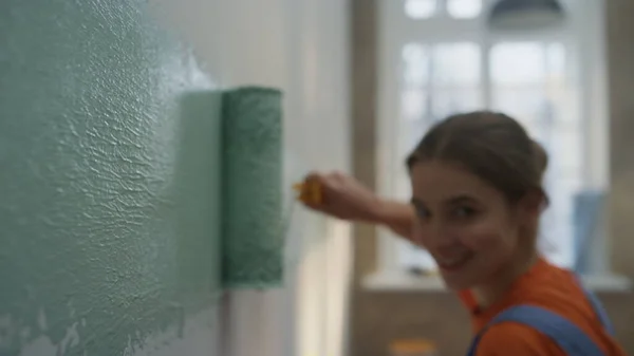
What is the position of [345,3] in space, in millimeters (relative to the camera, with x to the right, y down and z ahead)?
(110, -685, 2346)

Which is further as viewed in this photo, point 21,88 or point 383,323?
point 383,323

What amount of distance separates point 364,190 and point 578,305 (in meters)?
0.44

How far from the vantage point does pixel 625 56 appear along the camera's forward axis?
2432 millimetres

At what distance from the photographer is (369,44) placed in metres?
2.56

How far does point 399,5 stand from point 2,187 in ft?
8.73

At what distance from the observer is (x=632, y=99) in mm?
2404

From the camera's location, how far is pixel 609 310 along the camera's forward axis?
2383 mm

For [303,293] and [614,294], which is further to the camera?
[614,294]

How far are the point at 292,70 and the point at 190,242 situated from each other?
0.62m

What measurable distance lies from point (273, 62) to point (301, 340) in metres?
0.53

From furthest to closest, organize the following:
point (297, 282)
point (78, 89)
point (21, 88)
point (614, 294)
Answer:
1. point (614, 294)
2. point (297, 282)
3. point (78, 89)
4. point (21, 88)

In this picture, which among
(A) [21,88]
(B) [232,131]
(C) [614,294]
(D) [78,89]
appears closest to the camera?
(A) [21,88]

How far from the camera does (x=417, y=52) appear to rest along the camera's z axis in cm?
274

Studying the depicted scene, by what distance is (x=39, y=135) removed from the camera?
0.28 m

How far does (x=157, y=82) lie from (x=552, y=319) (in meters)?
0.51

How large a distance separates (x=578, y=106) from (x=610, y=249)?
0.65 m

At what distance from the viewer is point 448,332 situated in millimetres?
2455

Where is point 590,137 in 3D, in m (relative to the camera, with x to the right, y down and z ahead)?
(1.19, -0.18, 2.61)

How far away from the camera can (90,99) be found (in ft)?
1.08

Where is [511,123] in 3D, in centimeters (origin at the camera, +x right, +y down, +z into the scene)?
(26, -7, 81)

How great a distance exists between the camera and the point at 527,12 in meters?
2.27
